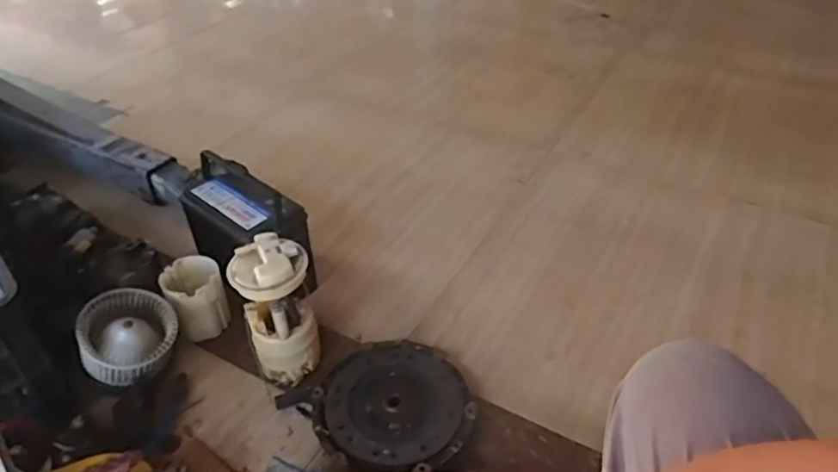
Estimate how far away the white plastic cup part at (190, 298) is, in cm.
109.2
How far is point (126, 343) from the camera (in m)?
0.952
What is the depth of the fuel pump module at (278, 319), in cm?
98.3
